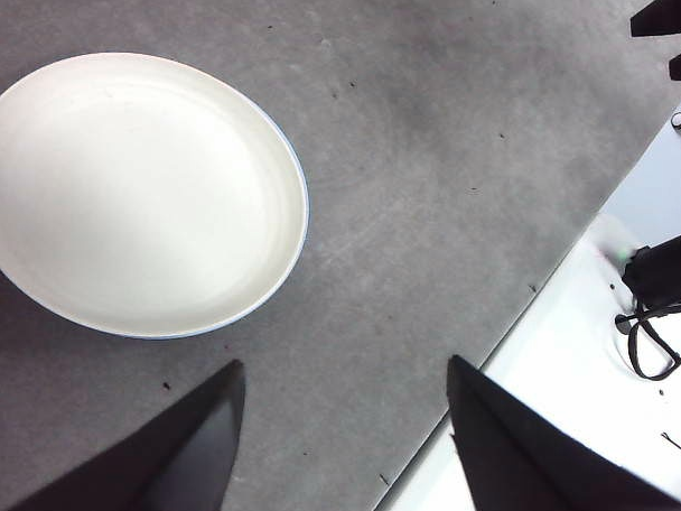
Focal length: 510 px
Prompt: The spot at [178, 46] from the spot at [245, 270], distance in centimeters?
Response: 19.6

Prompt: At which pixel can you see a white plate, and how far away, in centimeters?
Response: [139, 195], 34.3 centimeters

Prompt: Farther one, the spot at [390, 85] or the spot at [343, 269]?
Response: spot at [390, 85]

